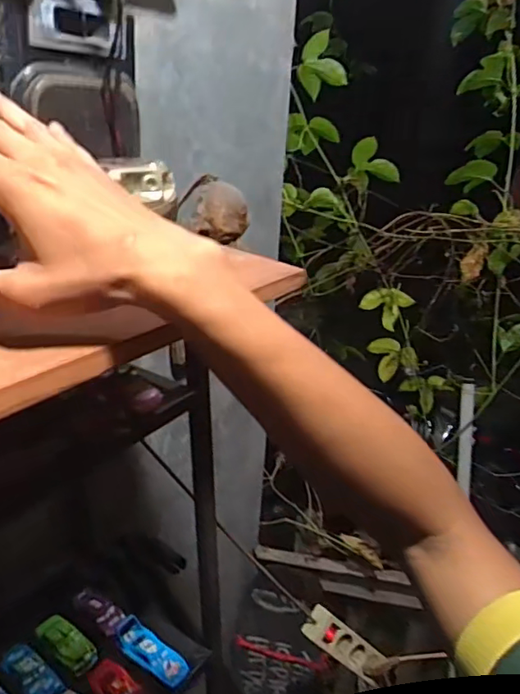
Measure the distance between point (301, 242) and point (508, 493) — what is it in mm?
831

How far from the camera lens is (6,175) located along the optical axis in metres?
0.26

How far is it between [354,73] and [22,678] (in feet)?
6.17

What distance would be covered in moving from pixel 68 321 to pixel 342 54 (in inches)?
76.05

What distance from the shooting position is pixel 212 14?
0.75m

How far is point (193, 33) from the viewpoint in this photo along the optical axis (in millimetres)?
739

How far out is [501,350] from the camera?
4.224 ft

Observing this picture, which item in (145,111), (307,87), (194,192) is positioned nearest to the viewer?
(145,111)

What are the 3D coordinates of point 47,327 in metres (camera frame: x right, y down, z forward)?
(-0.119, -0.011, 0.307)

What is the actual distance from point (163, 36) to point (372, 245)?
665 mm

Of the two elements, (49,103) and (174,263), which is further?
(49,103)

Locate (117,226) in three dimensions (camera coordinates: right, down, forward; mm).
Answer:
(-71, -60, 274)

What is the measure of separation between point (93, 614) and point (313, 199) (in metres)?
0.87

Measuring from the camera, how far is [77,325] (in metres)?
0.31

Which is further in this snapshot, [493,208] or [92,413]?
[493,208]

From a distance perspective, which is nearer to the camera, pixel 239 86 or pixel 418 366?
pixel 239 86

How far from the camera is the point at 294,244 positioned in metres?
1.26

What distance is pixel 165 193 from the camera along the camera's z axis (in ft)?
1.43

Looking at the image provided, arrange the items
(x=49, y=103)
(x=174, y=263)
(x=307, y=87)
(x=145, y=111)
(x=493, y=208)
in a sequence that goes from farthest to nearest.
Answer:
(x=493, y=208) > (x=307, y=87) > (x=145, y=111) > (x=49, y=103) > (x=174, y=263)

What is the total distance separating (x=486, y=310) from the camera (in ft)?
4.55

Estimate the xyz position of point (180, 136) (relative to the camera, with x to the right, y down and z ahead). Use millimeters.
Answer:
(-110, -292, 762)

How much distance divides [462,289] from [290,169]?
59.1cm

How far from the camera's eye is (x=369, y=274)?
1.29m
